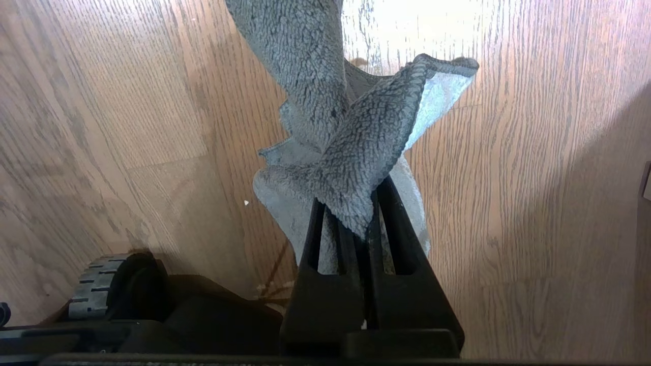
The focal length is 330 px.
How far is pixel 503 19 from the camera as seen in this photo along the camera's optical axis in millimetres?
386

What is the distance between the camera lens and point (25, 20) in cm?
40.4

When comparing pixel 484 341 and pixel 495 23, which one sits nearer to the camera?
pixel 495 23

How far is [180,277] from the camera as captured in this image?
560mm

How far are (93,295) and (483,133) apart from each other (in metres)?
0.564

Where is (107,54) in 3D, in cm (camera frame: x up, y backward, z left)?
(17.0, -41.7, 27.8)

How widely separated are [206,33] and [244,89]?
0.078m

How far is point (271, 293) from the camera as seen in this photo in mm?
564

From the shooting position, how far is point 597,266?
0.549 meters

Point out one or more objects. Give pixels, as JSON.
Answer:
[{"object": "cloth", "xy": [351, 153]}]

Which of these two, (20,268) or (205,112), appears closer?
(205,112)

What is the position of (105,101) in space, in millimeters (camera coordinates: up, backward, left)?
(116, -442, 296)

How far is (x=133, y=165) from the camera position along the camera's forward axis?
480mm

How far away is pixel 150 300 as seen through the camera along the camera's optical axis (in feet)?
1.661

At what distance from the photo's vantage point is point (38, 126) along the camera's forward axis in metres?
0.461

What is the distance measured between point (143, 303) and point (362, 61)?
1.515ft

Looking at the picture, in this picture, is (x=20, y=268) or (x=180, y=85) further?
(x=20, y=268)

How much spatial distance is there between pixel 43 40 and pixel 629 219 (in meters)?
0.863
